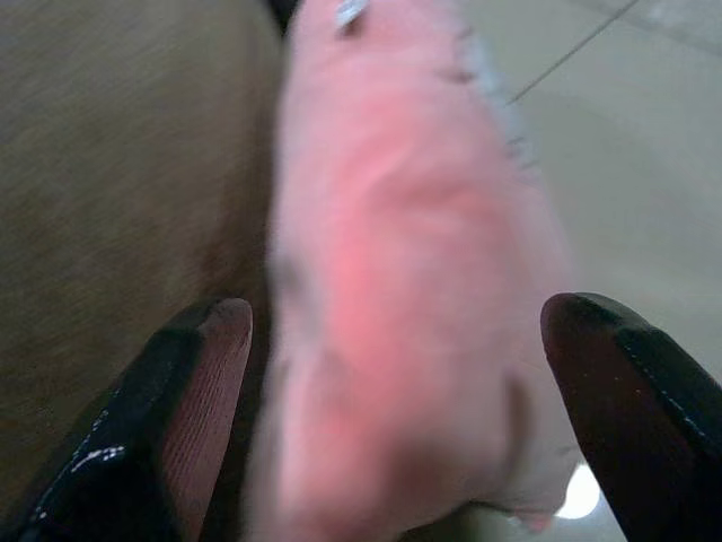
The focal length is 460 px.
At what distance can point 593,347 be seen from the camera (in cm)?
8.3

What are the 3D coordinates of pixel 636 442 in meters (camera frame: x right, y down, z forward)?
(0.042, 0.026, 0.071)

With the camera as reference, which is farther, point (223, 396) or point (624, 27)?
point (624, 27)

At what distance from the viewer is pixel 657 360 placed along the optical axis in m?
0.069

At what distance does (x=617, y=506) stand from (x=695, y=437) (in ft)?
0.065

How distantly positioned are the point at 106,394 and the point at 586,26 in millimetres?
739

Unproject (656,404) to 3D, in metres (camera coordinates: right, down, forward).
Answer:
(0.043, 0.019, 0.067)

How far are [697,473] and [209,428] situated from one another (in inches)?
2.89

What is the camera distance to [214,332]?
8.3cm

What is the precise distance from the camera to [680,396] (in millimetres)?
64

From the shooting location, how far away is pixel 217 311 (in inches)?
3.50

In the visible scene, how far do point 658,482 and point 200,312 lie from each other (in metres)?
0.080

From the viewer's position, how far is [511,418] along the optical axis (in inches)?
5.13

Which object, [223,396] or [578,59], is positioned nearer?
[223,396]

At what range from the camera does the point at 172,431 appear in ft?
0.210

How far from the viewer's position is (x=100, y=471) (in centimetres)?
6.0

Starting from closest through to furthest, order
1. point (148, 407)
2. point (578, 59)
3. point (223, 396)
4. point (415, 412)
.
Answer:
point (148, 407), point (223, 396), point (415, 412), point (578, 59)

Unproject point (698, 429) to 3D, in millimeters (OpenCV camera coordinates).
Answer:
(46, 22, 64)

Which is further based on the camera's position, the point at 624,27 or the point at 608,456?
the point at 624,27

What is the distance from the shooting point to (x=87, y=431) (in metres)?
0.063

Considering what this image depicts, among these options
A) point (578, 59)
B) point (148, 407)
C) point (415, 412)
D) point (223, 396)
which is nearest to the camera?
point (148, 407)
